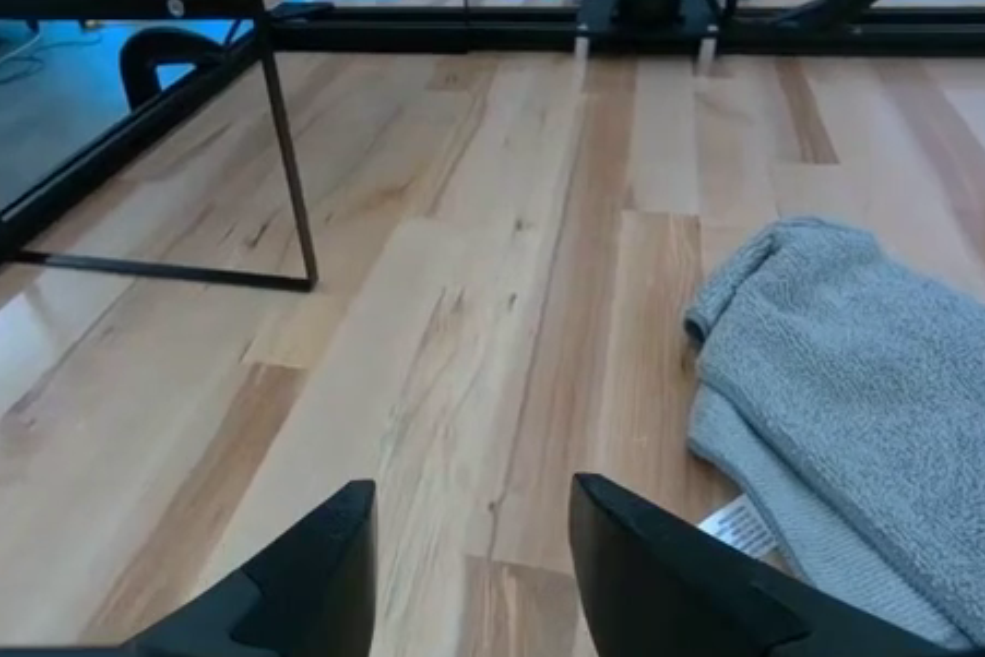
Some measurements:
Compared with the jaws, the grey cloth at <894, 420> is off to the right.
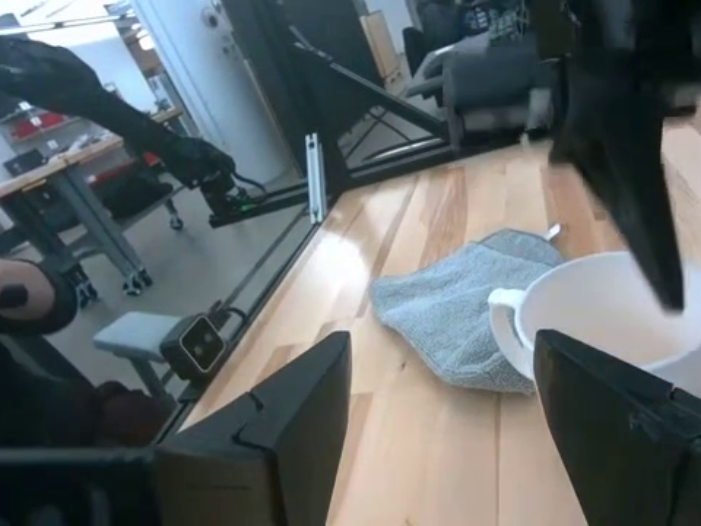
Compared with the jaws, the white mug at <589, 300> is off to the right.
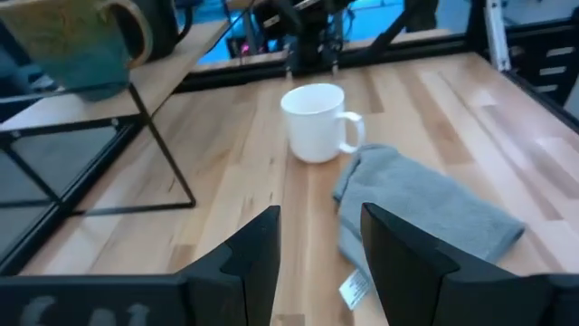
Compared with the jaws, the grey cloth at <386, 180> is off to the right.
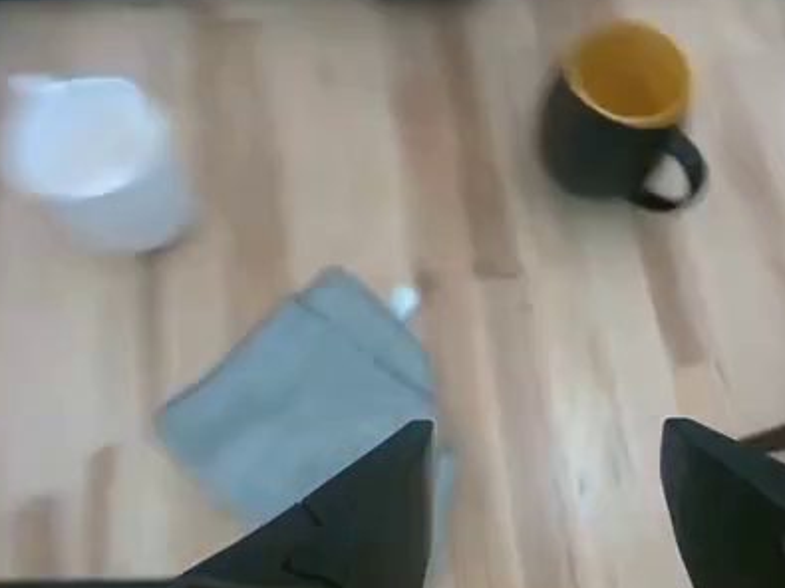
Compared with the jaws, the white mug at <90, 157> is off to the left.
